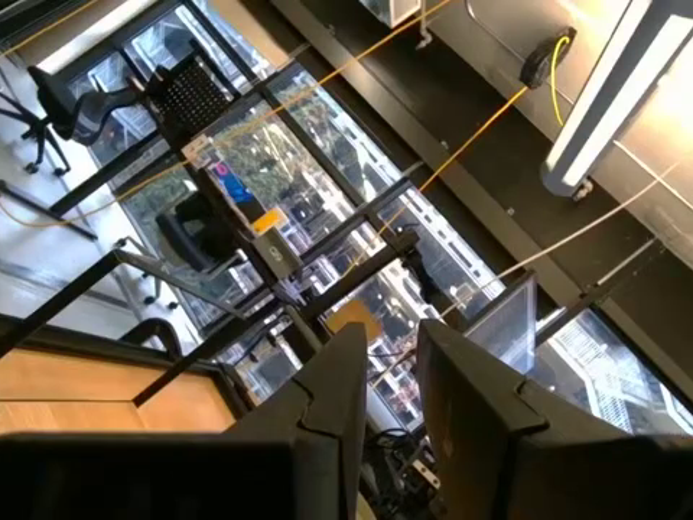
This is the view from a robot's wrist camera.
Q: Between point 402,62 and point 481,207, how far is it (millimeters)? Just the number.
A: 1291
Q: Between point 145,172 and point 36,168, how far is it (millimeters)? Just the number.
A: 705
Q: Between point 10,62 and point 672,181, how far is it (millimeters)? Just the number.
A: 4454
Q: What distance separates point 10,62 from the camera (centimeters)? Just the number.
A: 337.3
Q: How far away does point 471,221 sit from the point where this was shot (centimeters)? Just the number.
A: 336.5
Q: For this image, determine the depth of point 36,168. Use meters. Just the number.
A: 2.943
